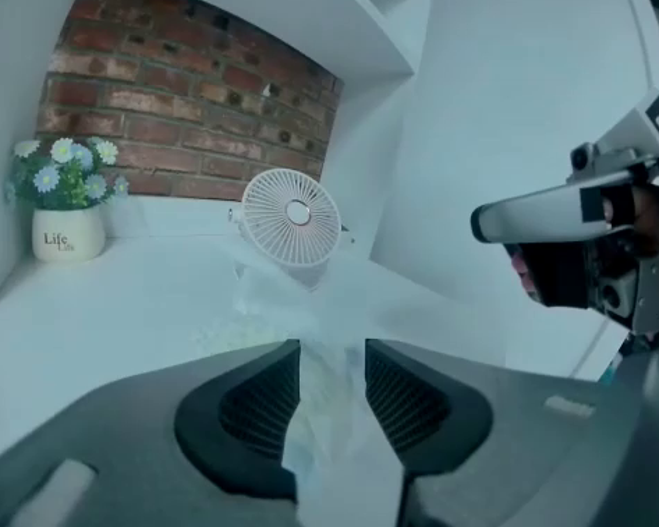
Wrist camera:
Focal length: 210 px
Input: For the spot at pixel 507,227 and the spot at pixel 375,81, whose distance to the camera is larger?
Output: The spot at pixel 375,81.
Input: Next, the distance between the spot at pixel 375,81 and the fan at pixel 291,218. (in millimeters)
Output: 508mm.
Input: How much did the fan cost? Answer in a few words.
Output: Can't tell from the photo.
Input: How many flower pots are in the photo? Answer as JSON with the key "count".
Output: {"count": 1}
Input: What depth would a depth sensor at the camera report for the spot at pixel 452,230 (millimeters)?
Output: 675mm.
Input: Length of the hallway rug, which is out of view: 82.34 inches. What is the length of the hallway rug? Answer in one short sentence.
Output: The hallway rug is 82.34 inches long.
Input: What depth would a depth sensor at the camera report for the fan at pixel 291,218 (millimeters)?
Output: 271mm.
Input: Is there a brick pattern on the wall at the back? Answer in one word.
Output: Yes
